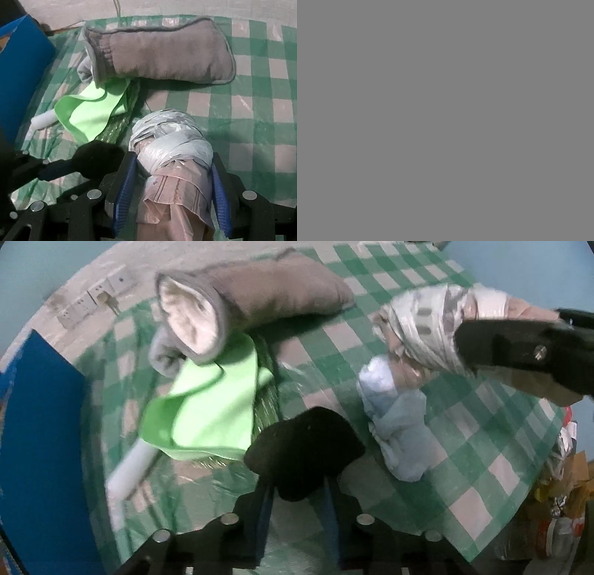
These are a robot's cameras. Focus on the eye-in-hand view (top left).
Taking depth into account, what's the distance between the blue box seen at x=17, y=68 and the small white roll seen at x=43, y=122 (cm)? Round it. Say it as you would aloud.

thirteen centimetres

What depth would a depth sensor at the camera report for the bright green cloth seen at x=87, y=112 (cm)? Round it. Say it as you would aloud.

twenty-seven centimetres

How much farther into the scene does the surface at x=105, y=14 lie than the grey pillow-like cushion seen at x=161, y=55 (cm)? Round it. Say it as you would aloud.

sixty-seven centimetres

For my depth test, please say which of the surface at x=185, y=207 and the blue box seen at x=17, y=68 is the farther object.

the blue box seen at x=17, y=68

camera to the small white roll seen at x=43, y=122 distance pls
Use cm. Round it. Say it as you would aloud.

twenty-eight centimetres

